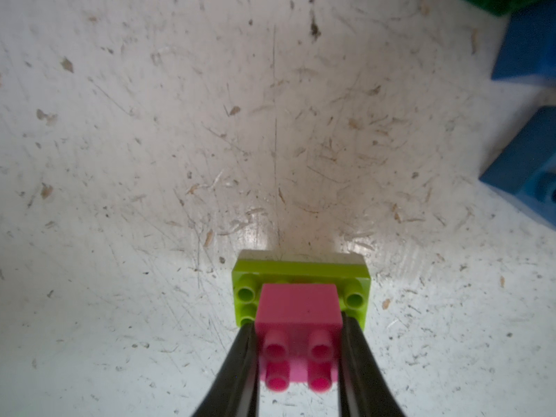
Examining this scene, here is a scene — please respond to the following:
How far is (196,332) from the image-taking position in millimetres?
138

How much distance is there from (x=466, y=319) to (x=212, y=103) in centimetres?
16.1

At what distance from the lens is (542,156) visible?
0.073m

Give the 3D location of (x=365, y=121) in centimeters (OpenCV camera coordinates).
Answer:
(3.6, -3.3, 9.3)

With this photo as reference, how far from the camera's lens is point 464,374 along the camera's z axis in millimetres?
132

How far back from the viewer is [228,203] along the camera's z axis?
0.362ft

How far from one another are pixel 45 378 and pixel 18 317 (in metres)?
0.045

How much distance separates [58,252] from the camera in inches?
5.01

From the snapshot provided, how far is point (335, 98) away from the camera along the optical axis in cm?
9.1

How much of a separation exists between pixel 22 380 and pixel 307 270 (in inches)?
7.71

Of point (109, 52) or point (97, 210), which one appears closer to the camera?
point (109, 52)

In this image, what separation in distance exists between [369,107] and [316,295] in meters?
0.073

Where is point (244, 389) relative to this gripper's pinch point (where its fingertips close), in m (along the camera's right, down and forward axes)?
(-0.017, 0.001, -0.025)

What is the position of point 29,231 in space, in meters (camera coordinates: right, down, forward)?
(-0.121, 0.010, 0.124)

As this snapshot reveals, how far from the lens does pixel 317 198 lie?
10.6 cm

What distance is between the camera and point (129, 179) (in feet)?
0.363

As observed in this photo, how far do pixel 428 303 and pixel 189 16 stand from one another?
16.2 centimetres

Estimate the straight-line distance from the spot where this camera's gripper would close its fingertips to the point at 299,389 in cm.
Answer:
7.7

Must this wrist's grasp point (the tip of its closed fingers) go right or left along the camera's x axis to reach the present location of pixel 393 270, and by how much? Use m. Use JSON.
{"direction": "right", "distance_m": 0.050}

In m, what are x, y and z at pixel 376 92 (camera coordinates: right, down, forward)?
(0.039, -0.043, 0.089)

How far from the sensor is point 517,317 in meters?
0.116

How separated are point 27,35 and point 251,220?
0.108 metres

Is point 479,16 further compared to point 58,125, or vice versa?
point 58,125

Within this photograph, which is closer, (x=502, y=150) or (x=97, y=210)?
(x=502, y=150)

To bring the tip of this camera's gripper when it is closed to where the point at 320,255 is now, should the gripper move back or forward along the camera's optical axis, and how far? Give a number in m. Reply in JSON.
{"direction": "forward", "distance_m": 0.019}
